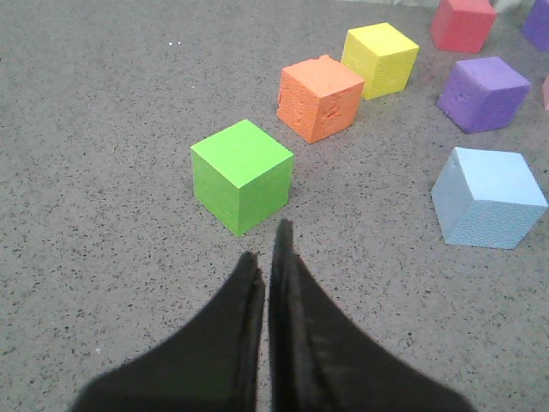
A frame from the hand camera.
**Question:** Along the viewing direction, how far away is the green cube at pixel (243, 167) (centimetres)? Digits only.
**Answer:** 32.5

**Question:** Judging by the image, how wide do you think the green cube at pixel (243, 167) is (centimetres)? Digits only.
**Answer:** 8.7

